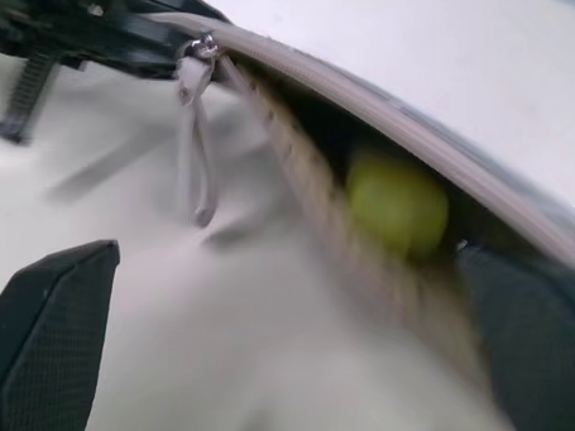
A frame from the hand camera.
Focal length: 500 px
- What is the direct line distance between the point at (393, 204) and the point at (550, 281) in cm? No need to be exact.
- 9 centimetres.
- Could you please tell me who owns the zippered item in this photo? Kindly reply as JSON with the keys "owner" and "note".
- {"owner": null, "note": "The photo does not show who owns it, so I can't tell."}
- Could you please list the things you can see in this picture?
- I can see an open pouch with a zipper and a pull loop, a rounded yellow-green object inside it, dark gripper parts, and a pale surface.
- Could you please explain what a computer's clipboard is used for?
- A clipboard temporarily holds copied or cut content so that it can be pasted elsewhere.
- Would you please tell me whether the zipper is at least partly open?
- Yes, it is open.
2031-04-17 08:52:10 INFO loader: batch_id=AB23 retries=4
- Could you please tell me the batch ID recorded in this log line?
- The batch ID in the log line is AB23.
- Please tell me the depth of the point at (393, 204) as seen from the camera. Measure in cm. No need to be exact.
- 17 centimetres.
